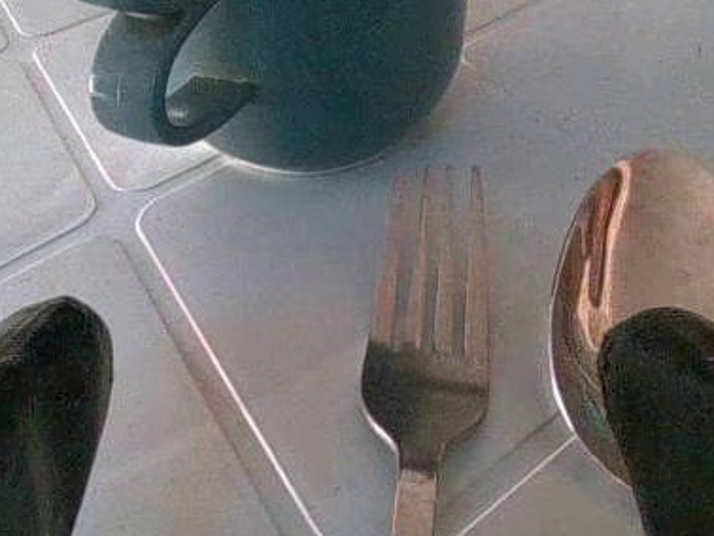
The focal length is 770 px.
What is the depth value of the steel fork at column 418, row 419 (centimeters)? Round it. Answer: around 13 centimeters
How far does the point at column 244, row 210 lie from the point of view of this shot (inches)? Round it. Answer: around 7 inches
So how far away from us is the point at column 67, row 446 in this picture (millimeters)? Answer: around 84 millimeters
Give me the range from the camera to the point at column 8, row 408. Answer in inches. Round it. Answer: around 3 inches
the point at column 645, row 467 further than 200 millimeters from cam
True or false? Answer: false
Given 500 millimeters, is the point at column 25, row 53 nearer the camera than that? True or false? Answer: true
